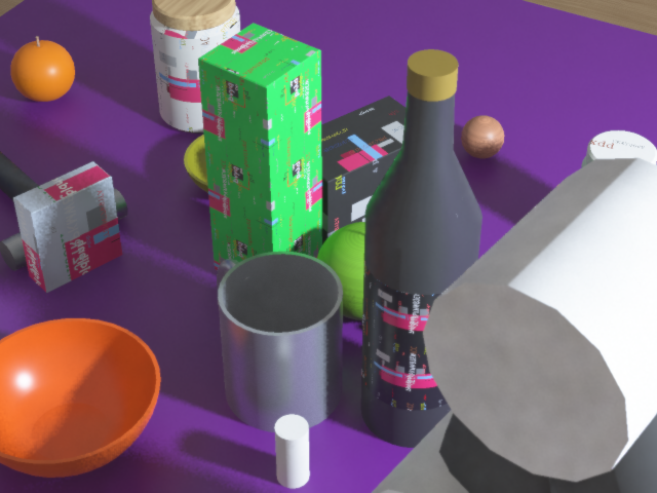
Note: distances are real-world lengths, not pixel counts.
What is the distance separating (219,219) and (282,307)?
10.4cm

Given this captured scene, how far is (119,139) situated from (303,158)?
0.950ft

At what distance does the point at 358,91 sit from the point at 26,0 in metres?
0.405

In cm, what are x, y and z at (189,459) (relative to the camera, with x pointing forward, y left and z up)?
(90.8, 9.9, -15.2)

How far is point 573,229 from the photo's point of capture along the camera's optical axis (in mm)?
543

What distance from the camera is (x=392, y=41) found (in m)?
1.338

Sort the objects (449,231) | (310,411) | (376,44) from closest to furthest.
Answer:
(449,231)
(310,411)
(376,44)

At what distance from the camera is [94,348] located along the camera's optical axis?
95.0 cm

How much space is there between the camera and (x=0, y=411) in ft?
3.020

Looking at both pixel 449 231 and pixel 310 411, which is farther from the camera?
pixel 310 411

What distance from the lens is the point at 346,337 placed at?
1002 mm

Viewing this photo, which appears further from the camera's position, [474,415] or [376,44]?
[376,44]

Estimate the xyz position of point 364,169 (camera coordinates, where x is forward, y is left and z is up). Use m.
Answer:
(1.051, -0.030, 0.063)

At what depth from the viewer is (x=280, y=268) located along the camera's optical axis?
93.6cm

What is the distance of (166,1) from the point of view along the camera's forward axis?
1148 millimetres

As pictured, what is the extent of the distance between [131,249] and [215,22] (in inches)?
8.65

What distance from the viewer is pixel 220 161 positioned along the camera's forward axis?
0.979 metres

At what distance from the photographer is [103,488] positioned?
88.9cm

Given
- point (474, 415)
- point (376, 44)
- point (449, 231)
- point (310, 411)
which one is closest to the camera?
point (474, 415)

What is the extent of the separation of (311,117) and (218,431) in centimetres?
24.5

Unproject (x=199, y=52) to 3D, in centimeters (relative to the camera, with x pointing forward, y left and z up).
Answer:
(114.7, 11.6, 17.4)

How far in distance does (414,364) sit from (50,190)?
0.339 metres
